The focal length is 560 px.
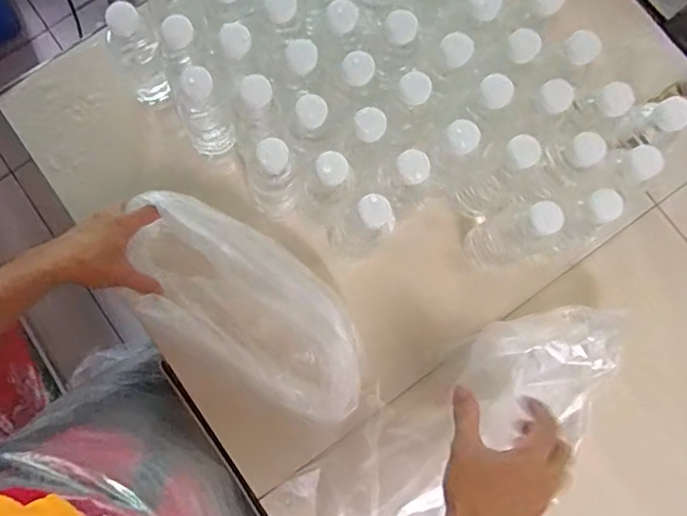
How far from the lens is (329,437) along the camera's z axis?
2.150ft

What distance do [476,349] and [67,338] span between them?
94.6 cm

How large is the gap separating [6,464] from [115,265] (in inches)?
8.19

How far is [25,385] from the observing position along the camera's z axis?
1.126 m

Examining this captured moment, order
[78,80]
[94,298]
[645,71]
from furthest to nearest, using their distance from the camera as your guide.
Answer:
[94,298]
[645,71]
[78,80]

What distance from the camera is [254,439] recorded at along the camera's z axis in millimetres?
643

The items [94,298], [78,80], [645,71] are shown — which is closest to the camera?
[78,80]

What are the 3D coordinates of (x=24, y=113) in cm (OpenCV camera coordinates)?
(-41.0, -18.6, 68.2)

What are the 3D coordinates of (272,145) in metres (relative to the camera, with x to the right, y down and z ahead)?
(-0.069, -0.109, 0.538)

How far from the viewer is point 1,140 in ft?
4.734

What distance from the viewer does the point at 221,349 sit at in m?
0.599

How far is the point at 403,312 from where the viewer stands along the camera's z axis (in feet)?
2.276

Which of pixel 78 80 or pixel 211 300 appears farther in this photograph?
pixel 78 80

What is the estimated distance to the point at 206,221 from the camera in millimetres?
603

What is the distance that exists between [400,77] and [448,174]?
12.5 centimetres

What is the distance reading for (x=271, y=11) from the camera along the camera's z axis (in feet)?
1.851

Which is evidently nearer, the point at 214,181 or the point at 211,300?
the point at 211,300

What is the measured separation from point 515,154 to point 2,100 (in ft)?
2.040

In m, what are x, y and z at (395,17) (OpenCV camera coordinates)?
(0.051, -0.242, 0.575)

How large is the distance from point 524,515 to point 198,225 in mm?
415

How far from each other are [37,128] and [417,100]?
0.479 metres

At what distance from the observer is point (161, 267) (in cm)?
63.9
